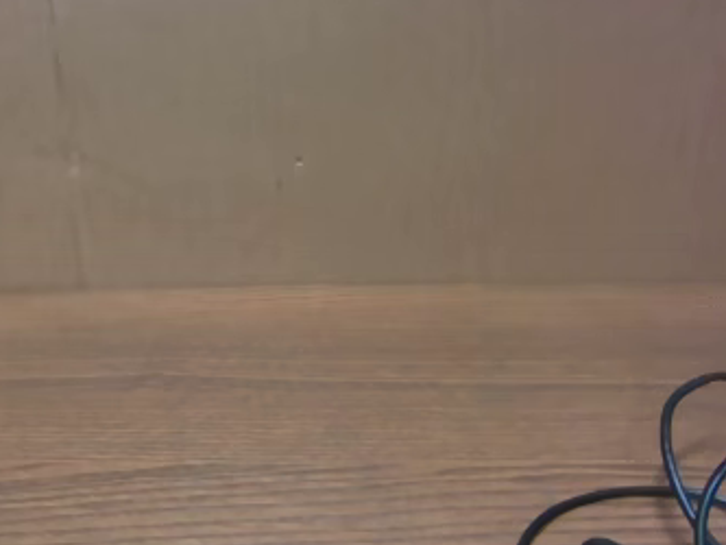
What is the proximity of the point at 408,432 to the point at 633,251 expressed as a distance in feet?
1.040

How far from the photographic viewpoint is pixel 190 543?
0.334 meters

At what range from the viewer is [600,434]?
0.446m

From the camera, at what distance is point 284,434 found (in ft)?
1.399

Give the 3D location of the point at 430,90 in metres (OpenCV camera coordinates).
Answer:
(0.049, -0.143, 0.585)

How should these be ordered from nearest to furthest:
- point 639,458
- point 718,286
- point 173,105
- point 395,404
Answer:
1. point 639,458
2. point 395,404
3. point 173,105
4. point 718,286

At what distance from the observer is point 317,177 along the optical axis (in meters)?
0.602

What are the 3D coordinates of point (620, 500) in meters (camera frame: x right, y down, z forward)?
(0.131, 0.119, 0.392)

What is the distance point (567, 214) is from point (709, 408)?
21.0cm

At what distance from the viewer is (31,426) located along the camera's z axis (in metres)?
0.415

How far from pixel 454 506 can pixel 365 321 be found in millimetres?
218

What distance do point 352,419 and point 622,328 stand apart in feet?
0.812

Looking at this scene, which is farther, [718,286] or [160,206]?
[718,286]

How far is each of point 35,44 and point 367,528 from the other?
44.6 centimetres

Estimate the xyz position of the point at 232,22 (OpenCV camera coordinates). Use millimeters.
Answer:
(-102, -193, 549)

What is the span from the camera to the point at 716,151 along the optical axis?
24.74 inches

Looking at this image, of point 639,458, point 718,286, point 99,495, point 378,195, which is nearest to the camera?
point 99,495

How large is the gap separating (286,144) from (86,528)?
35.4cm

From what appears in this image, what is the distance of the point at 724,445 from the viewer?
0.445 metres

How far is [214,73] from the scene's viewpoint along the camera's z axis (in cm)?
56.1

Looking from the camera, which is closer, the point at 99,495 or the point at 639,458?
the point at 99,495

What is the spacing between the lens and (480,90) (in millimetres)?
589
